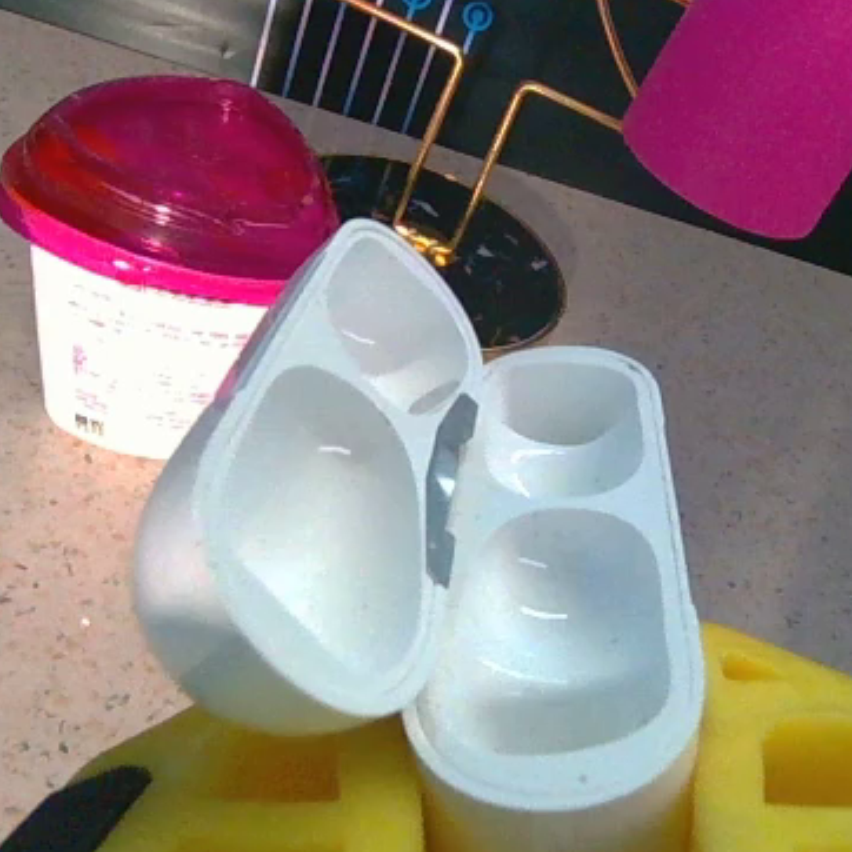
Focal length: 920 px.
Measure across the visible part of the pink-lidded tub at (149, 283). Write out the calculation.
Physical size ≈ 11.2 cm
Edge pixels: (40, 366), (246, 87)
Size in the image = √((246 − 40)² + (366 − 87)²) = 347 px
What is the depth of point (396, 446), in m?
0.075
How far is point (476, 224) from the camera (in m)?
0.485
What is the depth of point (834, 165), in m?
0.315
